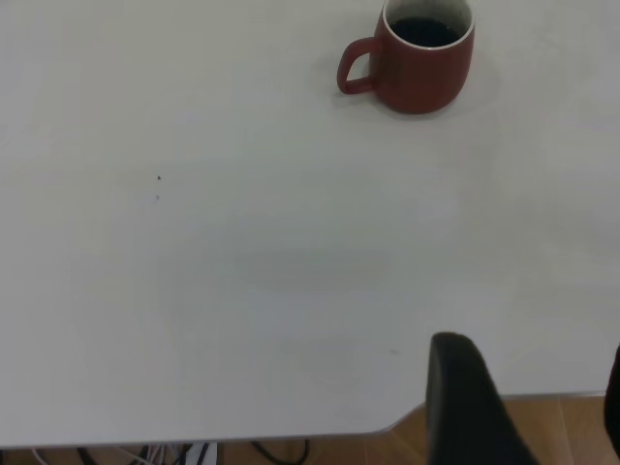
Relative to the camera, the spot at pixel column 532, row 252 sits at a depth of 501 millimetres.
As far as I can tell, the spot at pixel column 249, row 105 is 572 millimetres from the camera.
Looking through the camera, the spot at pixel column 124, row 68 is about 591 millimetres away.
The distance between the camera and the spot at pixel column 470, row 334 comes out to 469 millimetres.
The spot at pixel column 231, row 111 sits 568 millimetres from the camera.
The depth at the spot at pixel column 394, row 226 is 512 millimetres.
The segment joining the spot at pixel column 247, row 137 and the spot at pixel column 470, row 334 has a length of 266 millimetres.
